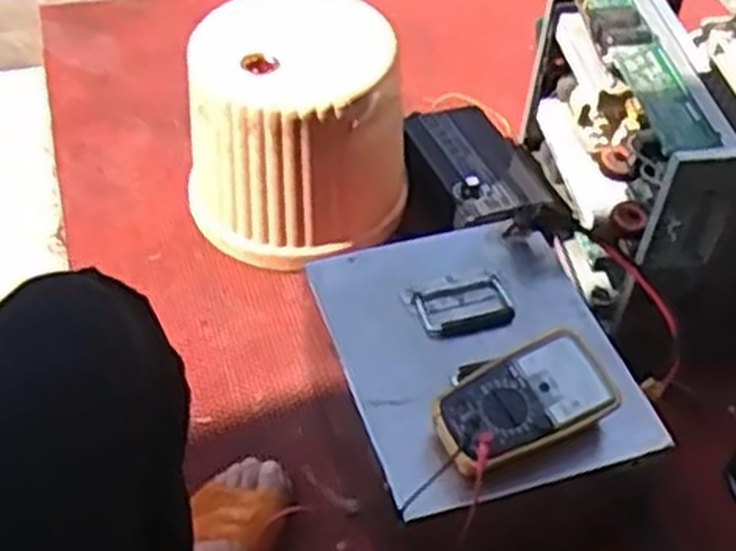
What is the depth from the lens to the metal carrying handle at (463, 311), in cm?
101.7
